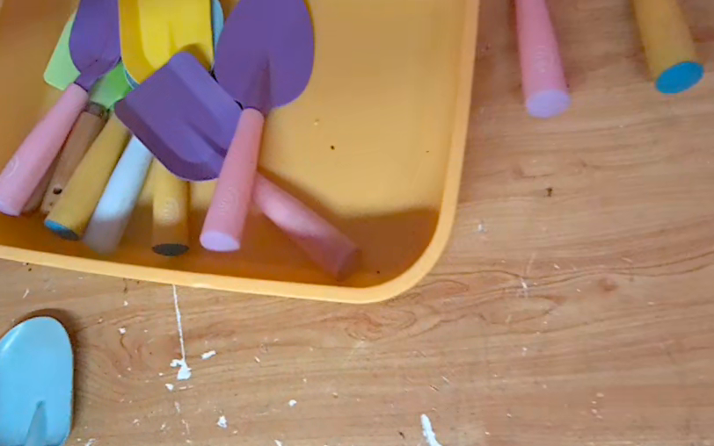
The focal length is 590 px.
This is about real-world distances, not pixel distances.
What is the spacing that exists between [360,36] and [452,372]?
231mm

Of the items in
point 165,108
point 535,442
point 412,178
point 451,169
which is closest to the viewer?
point 451,169

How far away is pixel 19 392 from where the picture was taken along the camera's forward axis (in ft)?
1.37

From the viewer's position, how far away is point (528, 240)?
1.234 ft

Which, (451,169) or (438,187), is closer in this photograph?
(451,169)

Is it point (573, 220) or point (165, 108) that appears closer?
point (573, 220)

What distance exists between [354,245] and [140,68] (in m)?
0.21

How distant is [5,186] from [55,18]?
0.505 ft

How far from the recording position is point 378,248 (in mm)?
394

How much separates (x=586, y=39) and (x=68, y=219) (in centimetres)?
37.2

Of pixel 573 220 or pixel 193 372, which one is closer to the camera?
pixel 573 220

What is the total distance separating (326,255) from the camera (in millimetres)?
379

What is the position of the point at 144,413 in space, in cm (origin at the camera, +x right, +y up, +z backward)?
(-14.9, -12.4, -40.7)

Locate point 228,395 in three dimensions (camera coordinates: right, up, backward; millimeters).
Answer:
(-88, -108, -395)

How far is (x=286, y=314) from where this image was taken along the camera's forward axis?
40.0cm

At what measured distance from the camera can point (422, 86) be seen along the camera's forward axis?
41.5 cm

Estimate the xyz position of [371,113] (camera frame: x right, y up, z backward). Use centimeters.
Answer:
(0.9, 7.2, -41.7)

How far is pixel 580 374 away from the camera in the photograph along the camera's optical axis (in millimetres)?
351

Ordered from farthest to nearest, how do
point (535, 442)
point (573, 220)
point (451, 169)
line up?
1. point (573, 220)
2. point (535, 442)
3. point (451, 169)

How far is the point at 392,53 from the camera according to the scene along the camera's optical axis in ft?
1.40

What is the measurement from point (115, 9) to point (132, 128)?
11.4 centimetres

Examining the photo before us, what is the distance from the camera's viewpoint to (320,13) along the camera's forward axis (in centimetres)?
44.7

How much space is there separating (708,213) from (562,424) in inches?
5.68
